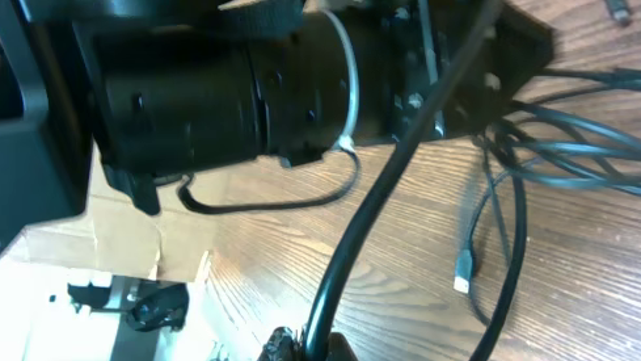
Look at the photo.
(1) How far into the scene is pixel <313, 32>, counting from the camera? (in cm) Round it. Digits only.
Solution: 16
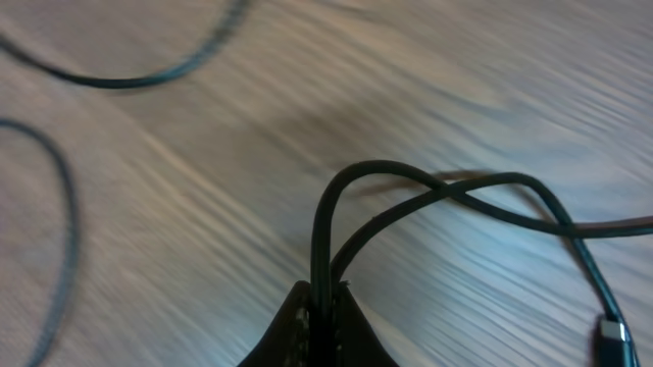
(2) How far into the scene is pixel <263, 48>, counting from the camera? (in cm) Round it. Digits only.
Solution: 18
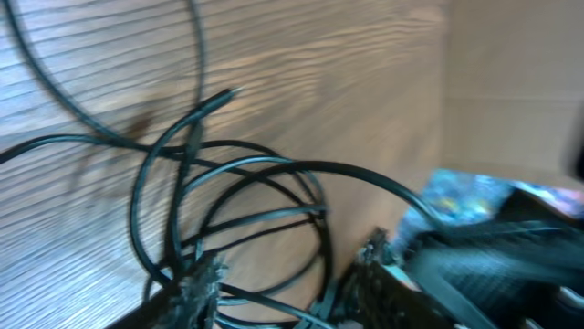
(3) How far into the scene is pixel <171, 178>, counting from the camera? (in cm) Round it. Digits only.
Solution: 24
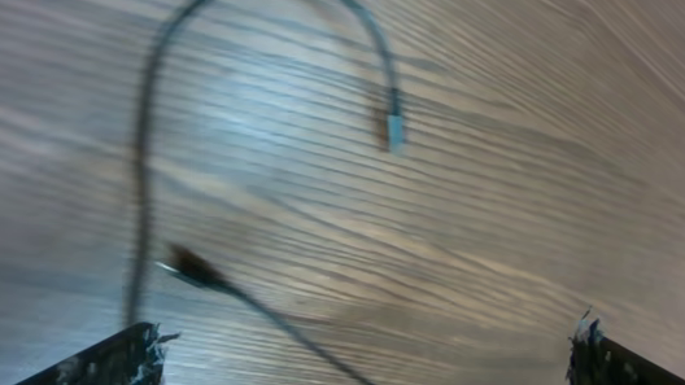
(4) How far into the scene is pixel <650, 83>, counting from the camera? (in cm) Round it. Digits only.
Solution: 37
